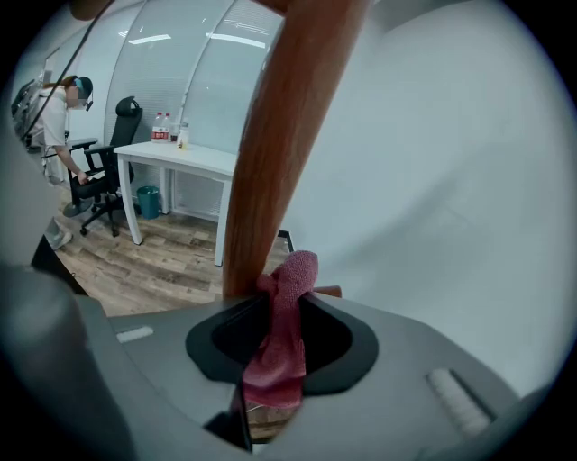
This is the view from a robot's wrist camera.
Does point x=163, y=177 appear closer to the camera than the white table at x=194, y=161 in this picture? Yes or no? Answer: No
